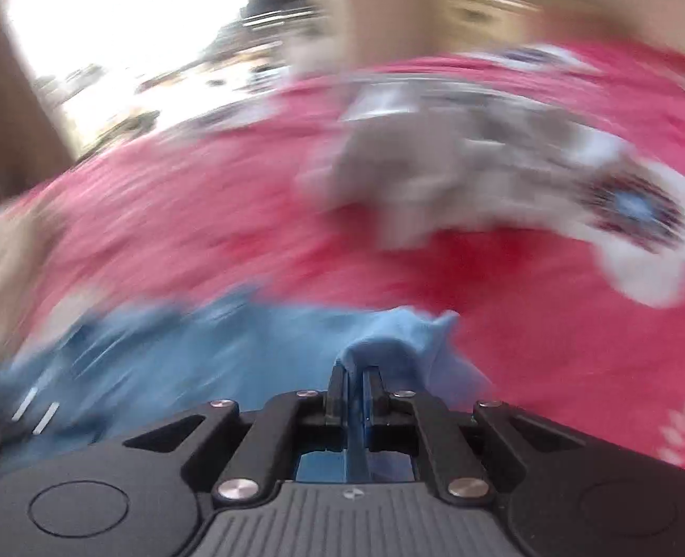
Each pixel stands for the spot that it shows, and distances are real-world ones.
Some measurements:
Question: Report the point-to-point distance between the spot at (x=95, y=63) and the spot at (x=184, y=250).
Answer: 1.884 m

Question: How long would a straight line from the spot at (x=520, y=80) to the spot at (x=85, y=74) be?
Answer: 1.972 m

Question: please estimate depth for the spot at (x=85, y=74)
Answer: 1.466 m

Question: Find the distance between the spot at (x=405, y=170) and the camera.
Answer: 0.329 m

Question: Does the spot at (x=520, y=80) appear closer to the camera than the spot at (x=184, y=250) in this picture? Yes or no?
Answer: no

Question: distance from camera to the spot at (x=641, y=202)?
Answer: 0.315 m

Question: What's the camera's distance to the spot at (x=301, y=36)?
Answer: 1.512 m

